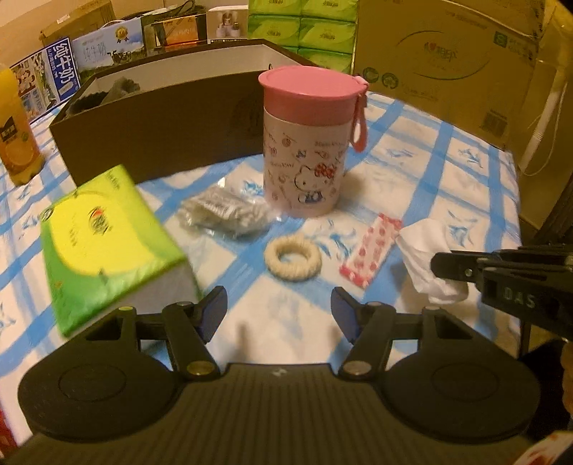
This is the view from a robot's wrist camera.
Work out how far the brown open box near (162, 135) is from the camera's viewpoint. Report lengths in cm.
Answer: about 27.7 cm
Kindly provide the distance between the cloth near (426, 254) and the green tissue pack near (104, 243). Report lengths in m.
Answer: about 0.231 m
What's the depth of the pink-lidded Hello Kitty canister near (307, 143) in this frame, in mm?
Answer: about 217 mm
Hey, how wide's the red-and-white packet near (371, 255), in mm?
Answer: about 28 mm
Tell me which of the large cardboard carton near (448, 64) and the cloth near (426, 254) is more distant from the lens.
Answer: the large cardboard carton
